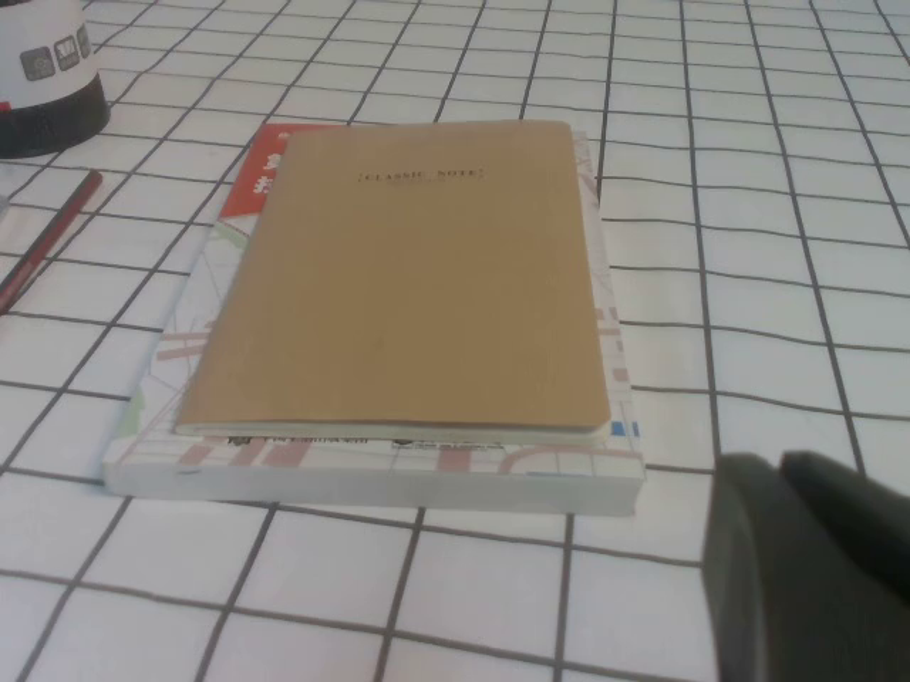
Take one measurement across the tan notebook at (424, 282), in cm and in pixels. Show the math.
Real size ≈ 14.3 cm
Edges: (235, 282), (590, 282)
Size in the image = 590 - 235 = 355 px
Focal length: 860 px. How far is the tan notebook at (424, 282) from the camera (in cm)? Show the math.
Depth = focal length × real size / size in the image = 860 × 14.3 / 355 = 34.6 cm
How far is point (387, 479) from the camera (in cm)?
28.1
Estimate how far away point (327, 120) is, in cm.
51.4
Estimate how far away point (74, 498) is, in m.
0.292
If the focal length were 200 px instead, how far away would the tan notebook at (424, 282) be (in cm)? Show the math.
Depth = focal length × real size / size in the image = 200 × 14.3 / 355 = 8.1 cm
